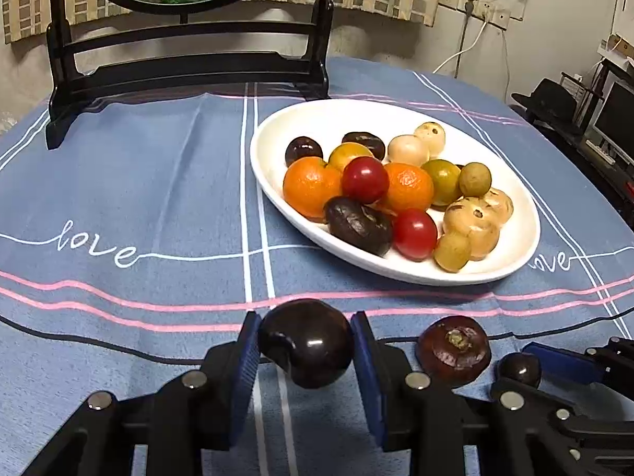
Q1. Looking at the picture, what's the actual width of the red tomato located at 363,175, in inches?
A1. 1.2

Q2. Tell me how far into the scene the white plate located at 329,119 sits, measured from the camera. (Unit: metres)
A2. 0.317

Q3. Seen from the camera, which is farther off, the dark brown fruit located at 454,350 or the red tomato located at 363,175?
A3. red tomato

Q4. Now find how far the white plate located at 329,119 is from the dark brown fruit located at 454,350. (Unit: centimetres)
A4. 25.3

